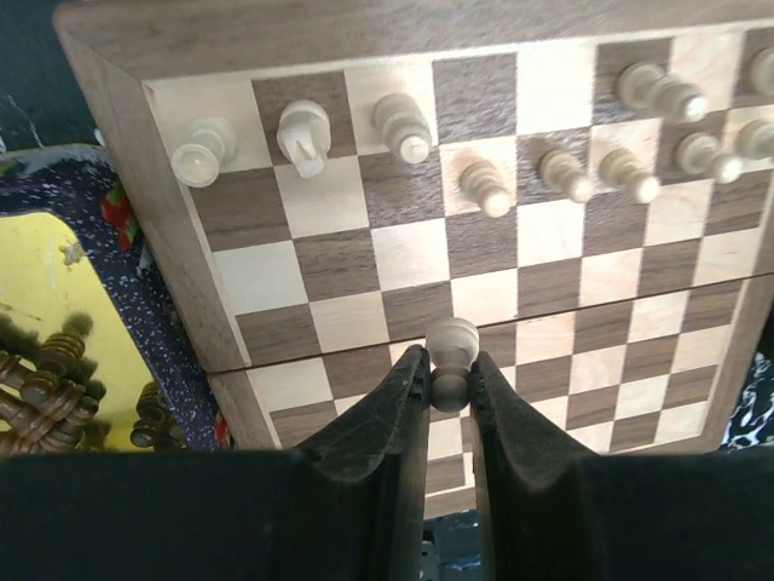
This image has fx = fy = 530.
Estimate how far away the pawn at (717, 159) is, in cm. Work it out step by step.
Real size ~ 2.7 cm
Endpoints: (677, 148), (741, 166)
Apparent size = sqrt((741 - 677)**2 + (166 - 148)**2) = 66 px
Depth = focal length * real size / apparent size = 530 * 2.7 / 66 = 21.7 cm
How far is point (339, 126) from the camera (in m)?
0.19
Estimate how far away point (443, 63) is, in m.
0.18
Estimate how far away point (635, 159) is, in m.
0.21
